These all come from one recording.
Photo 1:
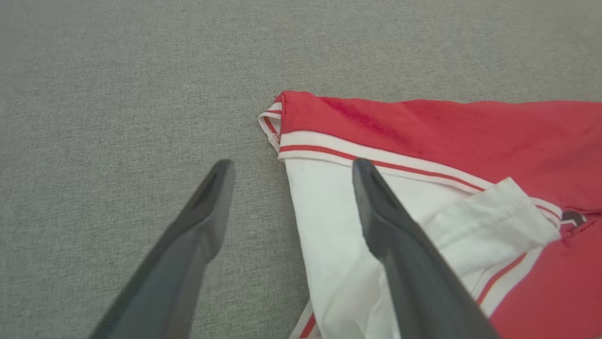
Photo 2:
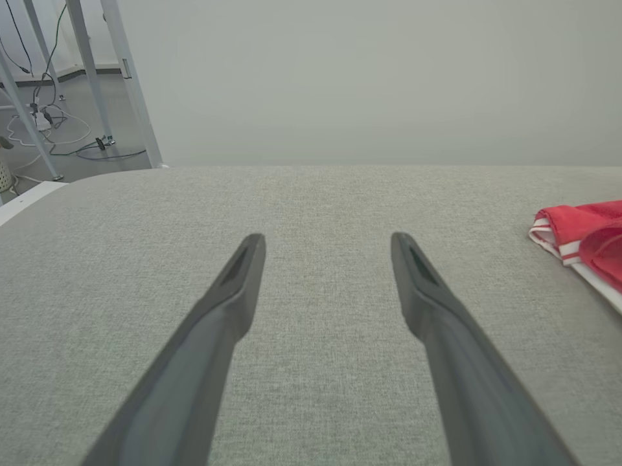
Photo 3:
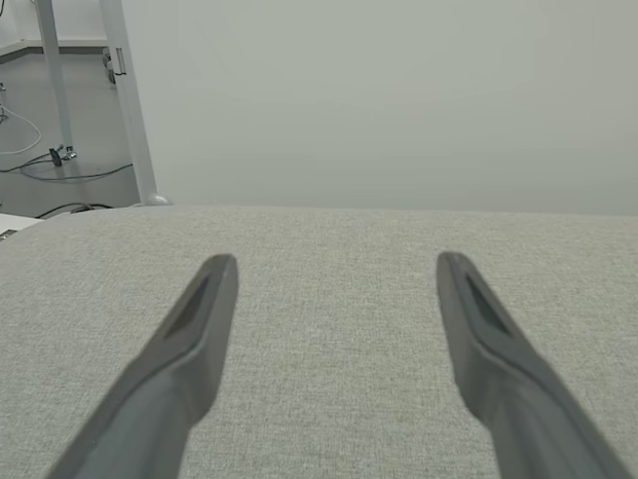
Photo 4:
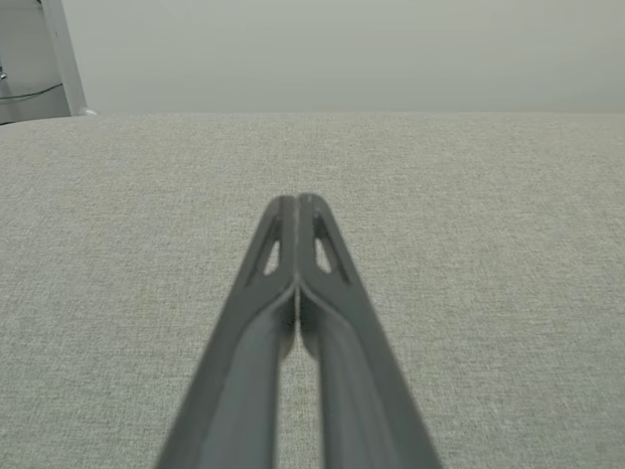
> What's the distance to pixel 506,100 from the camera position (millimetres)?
699 mm
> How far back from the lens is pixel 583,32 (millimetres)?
633 mm
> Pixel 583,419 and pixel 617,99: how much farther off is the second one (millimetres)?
466 mm
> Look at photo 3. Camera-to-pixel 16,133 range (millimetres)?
1845 mm
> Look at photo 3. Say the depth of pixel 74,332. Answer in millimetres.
320 mm
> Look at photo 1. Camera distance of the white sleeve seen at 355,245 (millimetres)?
160 mm
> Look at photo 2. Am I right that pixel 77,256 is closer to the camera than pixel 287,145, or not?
yes
